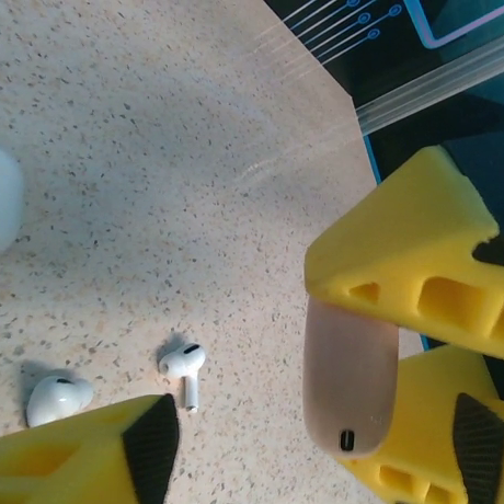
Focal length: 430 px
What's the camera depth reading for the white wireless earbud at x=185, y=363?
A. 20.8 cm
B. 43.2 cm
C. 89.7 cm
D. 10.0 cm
A. 20.8 cm
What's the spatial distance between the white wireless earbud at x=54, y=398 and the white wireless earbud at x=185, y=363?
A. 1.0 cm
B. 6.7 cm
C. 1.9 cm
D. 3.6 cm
B. 6.7 cm
